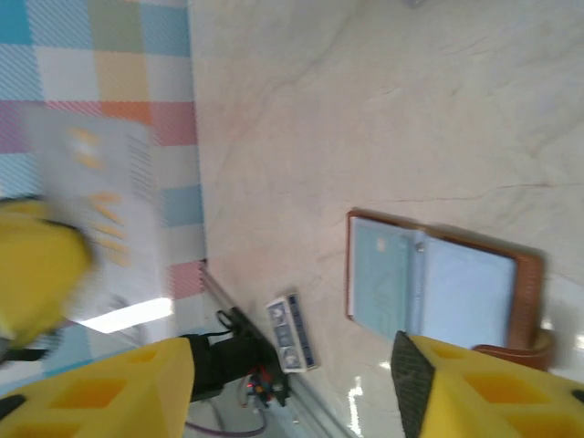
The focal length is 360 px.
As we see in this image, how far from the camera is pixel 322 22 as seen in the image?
1.038 ft

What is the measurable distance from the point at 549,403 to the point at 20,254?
0.143 metres

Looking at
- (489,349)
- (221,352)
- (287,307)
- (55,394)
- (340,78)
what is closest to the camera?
(55,394)

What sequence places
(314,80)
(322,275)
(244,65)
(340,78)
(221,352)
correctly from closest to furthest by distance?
(340,78), (314,80), (322,275), (244,65), (221,352)

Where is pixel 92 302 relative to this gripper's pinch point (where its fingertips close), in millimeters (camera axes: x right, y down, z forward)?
(-77, -3, 44)

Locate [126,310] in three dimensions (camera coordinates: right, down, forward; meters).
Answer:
(-0.058, 0.033, 0.129)

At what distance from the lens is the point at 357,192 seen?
309 millimetres

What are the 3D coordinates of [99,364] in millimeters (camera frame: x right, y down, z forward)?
(-39, 30, 74)

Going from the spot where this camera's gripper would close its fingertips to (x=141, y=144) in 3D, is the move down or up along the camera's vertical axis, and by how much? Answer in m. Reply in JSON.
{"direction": "up", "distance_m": 0.056}

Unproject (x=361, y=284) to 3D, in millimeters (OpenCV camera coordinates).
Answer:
(63, 54, 303)

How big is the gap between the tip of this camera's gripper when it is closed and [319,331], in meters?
0.321

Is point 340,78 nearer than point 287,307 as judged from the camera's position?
Yes

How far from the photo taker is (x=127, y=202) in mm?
110

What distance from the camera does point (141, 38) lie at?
0.669 meters

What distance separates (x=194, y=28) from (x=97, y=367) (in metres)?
0.672

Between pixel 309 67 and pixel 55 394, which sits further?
pixel 309 67

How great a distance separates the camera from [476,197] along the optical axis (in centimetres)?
21.4

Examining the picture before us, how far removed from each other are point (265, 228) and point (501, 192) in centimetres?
32.6

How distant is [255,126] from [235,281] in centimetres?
28.4

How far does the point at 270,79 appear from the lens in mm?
414

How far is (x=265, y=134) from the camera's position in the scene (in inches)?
17.49

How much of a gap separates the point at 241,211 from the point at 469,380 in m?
0.501

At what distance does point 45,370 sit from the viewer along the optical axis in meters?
0.635

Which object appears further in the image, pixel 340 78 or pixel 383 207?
pixel 340 78

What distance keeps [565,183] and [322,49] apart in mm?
227

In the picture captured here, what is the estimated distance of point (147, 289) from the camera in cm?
12.0

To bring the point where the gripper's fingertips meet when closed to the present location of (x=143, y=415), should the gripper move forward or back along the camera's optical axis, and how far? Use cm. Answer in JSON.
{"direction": "back", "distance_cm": 2.9}
